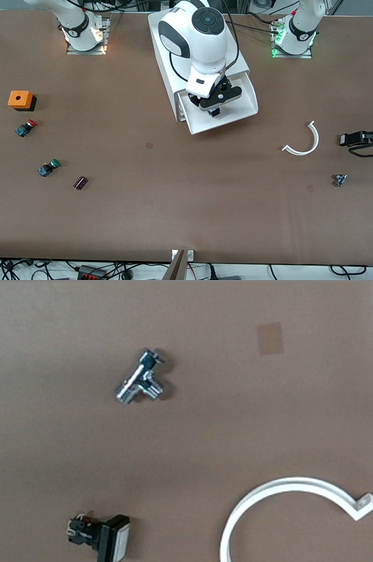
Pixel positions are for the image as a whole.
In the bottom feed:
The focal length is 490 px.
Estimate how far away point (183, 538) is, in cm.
53.4
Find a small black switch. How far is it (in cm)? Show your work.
Location: (102, 537)
Endpoints: (68, 541), (128, 541)
Size in pixels = 128 − 68 = 60 px
True size ≈ 6.7 cm
Depth = focal length × true size ÷ size in pixels = 490 × 6.7 ÷ 60 = 54.7 cm
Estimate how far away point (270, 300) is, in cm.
46.9
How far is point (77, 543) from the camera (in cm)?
53.0
